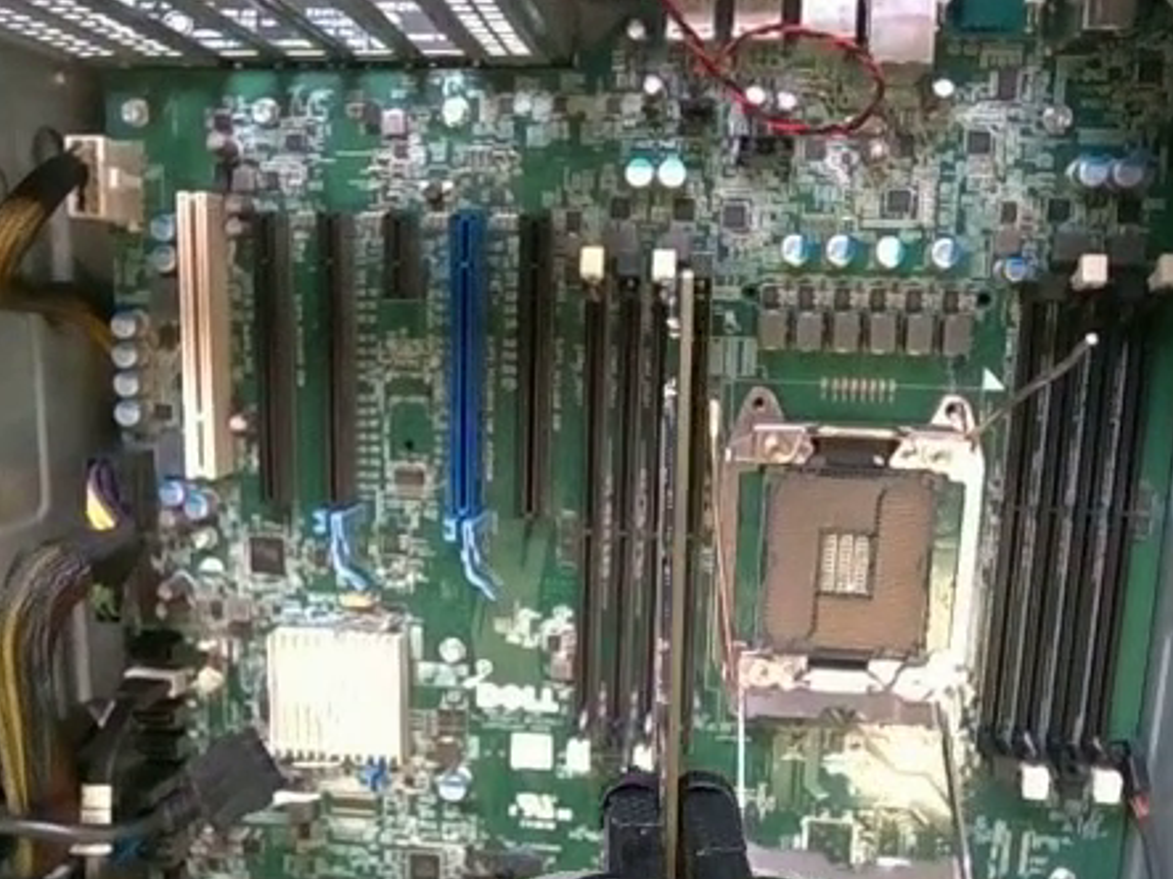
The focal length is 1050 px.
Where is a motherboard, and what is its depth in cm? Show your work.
Position in the image: (403, 329)
Endpoints: (128, 452), (1169, 458)
Span in pixels = sqrt((1169 - 128)^2 + (458 - 452)^2) = 1041 px
Real span ≈ 31.5 cm
Distance = focal length * real span / span in pixels = 1050 * 31.5 / 1041 = 31.8 cm
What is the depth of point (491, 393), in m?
0.319
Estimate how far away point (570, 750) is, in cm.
33.1
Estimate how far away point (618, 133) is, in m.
0.303
